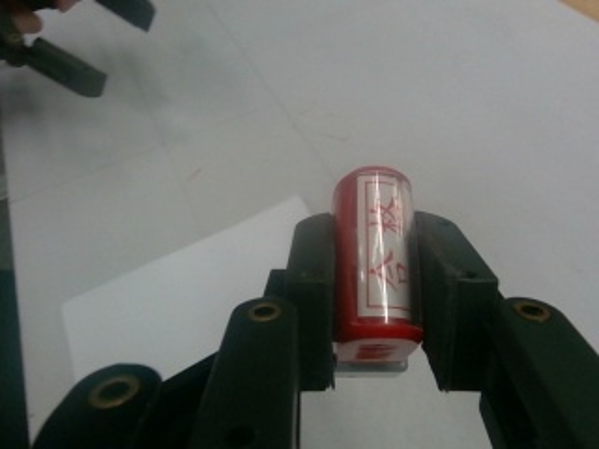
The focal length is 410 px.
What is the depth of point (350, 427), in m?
0.187
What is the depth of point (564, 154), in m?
0.279
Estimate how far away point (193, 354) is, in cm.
20.7
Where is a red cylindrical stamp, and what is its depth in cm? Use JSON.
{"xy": [377, 328], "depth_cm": 8.4}
